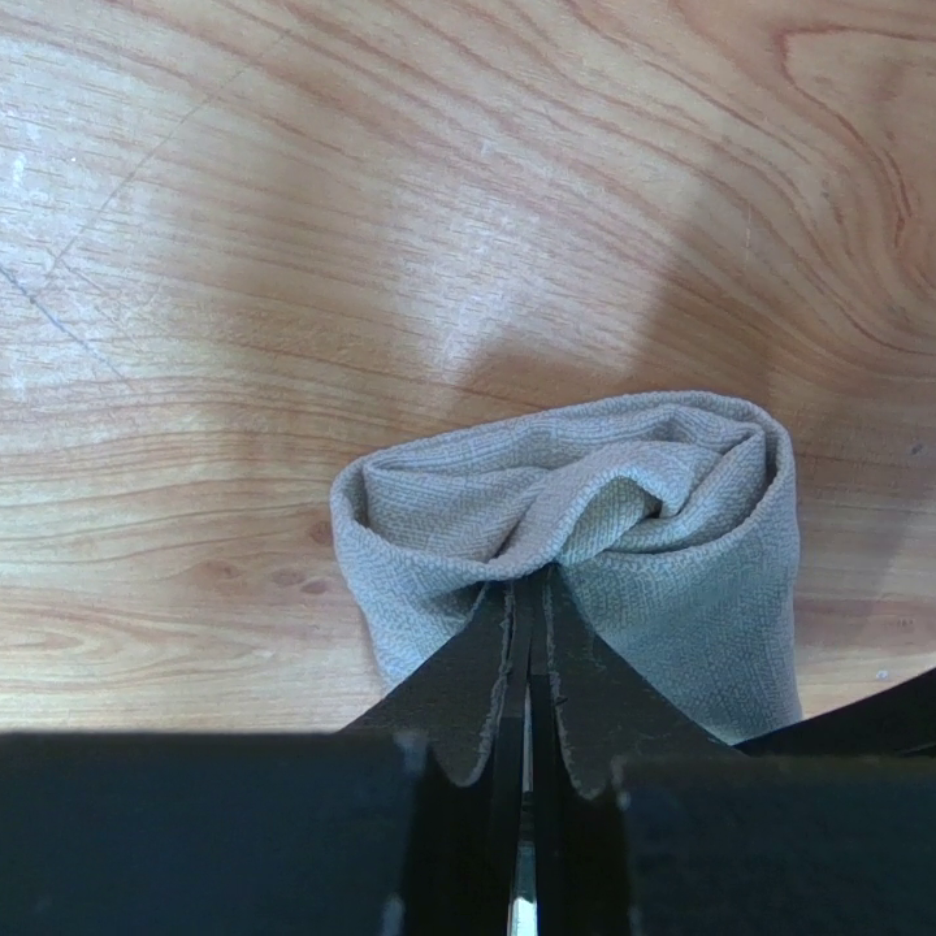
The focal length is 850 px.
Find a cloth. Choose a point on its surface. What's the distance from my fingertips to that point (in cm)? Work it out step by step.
Where the fingertips would meet: pixel (530, 584), depth ≈ 14.9 cm
Cloth: pixel (629, 489), depth ≈ 13.7 cm
Forward = object depth − fingertip depth = 13.7 − 14.9 = -1.2 cm
Right of the fingertips ≈ 1.6 cm
Down from the fingertips ≈ -1.7 cm
Total distance = √(forward² + right² + down²) = √((-1.2)² + 1.6² + (-1.7)²) = 2.6 cm
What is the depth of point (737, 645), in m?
0.151
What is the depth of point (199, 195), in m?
0.117
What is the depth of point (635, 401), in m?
0.149
